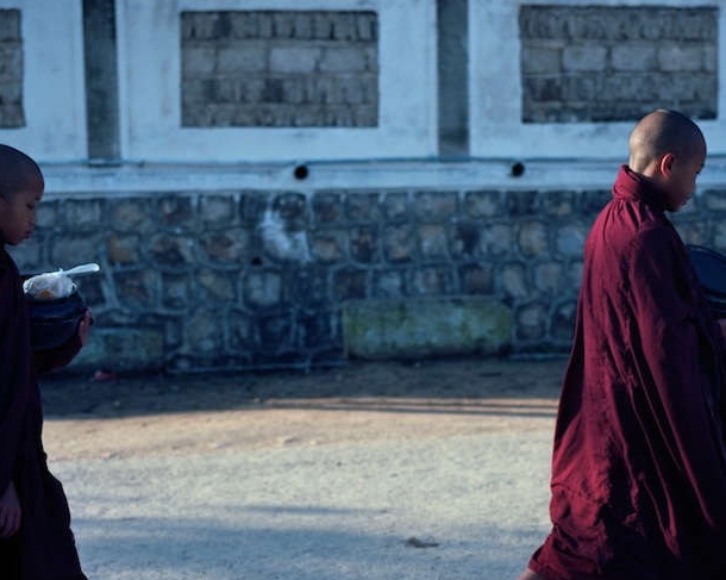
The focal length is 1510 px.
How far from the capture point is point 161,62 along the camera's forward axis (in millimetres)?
10372

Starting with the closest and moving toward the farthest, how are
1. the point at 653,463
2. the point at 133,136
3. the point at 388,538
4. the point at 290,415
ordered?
the point at 653,463 < the point at 388,538 < the point at 290,415 < the point at 133,136

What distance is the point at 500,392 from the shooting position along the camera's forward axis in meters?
9.31

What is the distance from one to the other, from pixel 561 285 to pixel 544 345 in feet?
1.48

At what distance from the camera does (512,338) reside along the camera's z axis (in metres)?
10.6

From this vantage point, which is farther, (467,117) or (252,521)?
(467,117)

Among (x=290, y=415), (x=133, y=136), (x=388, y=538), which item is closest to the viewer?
(x=388, y=538)

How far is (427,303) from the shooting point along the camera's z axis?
10427 millimetres

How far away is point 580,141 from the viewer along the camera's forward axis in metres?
10.7

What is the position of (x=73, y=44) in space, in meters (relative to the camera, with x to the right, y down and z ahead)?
(-1.93, -1.63, 10.32)

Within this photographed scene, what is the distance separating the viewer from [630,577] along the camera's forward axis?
3936mm

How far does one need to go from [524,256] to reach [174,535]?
512 cm

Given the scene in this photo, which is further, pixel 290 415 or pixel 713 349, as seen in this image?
pixel 290 415

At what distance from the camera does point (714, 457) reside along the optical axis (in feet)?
12.7

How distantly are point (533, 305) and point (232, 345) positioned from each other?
6.99ft

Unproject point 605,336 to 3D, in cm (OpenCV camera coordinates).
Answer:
(65, 12, 403)

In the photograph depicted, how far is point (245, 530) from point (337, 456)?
144cm

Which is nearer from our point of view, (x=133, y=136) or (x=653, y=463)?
(x=653, y=463)

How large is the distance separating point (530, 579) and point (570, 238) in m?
6.67

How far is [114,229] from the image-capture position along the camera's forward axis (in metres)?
10.2

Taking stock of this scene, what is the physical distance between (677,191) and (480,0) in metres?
6.70

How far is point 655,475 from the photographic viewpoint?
395 cm

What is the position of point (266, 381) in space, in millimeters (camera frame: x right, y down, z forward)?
(-637, 606, 9952)
